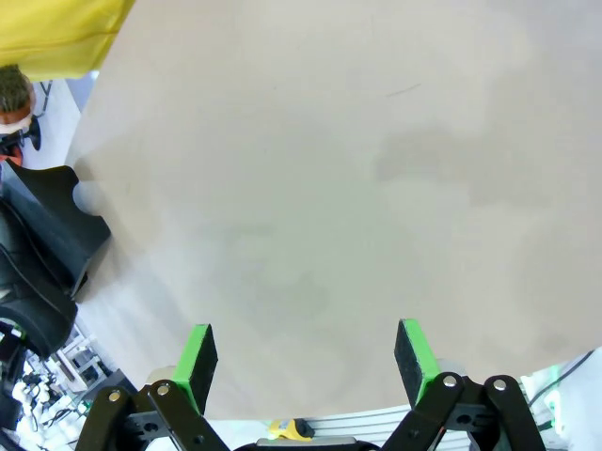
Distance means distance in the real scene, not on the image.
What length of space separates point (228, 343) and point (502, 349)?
1.211 feet

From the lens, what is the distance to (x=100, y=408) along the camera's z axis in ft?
0.253

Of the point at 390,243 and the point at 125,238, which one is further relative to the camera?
the point at 125,238

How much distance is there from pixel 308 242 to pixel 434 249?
12.3cm

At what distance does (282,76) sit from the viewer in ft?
0.912

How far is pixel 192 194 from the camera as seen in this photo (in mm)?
387

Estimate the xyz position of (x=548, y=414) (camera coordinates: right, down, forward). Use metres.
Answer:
(0.398, 0.294, 0.386)

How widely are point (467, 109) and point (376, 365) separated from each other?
0.936 feet

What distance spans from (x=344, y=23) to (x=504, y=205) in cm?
19.2

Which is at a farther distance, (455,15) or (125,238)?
(125,238)

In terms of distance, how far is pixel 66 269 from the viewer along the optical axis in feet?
1.763

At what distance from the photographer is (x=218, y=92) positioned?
0.314 m

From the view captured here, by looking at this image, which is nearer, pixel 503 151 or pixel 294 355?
pixel 503 151

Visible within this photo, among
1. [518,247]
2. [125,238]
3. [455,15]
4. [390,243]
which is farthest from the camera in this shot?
[125,238]

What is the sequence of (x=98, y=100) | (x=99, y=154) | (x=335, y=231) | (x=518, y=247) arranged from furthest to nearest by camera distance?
(x=99, y=154) > (x=98, y=100) > (x=335, y=231) > (x=518, y=247)

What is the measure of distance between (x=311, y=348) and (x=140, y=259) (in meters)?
0.305

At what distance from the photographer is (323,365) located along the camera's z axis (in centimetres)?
40.7

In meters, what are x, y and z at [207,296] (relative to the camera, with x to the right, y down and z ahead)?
(-0.130, 0.089, 0.455)

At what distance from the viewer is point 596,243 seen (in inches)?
8.03

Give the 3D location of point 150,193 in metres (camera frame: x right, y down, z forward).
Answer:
(-0.200, -0.052, 0.425)

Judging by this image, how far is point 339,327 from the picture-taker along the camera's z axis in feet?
1.204

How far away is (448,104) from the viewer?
0.745ft

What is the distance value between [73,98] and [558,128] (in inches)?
105.41
